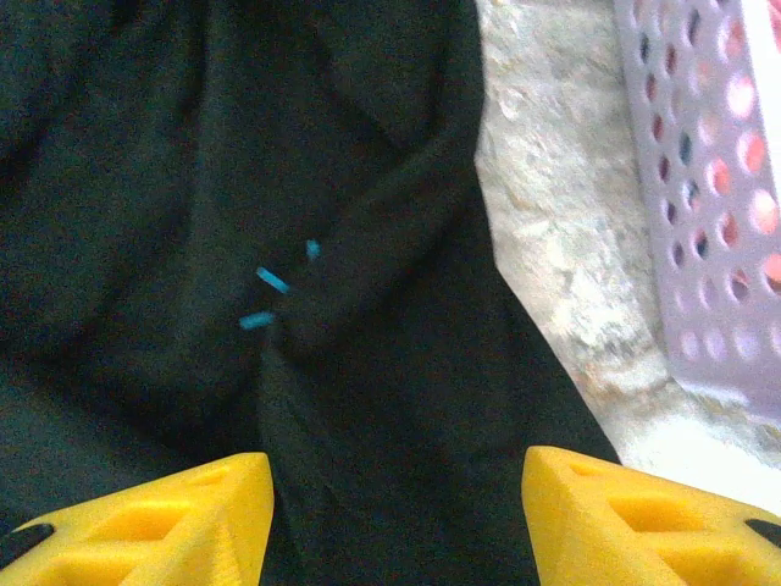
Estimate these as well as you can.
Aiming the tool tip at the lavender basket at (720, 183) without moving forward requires 8.7 centimetres to the right and 4.5 centimetres up.
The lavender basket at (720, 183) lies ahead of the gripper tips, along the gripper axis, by 5.7 centimetres.
